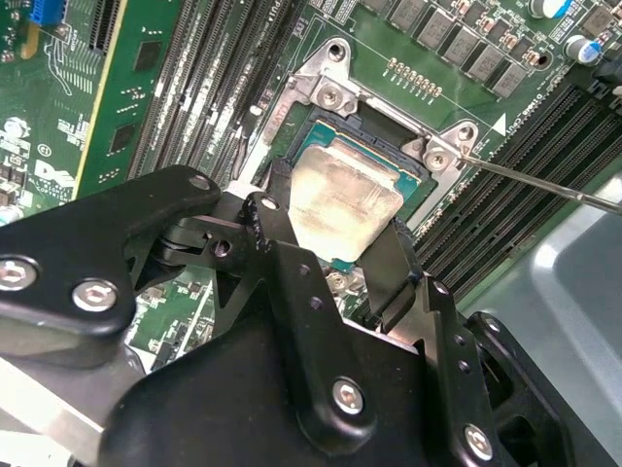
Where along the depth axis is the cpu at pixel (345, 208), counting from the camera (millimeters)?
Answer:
146mm.
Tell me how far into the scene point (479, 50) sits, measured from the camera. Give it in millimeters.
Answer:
123mm.
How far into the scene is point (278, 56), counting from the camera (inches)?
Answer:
5.1in.
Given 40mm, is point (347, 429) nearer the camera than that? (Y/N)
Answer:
N.
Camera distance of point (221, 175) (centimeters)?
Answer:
15.4cm.
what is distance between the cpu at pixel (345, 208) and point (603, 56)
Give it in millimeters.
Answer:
95mm.
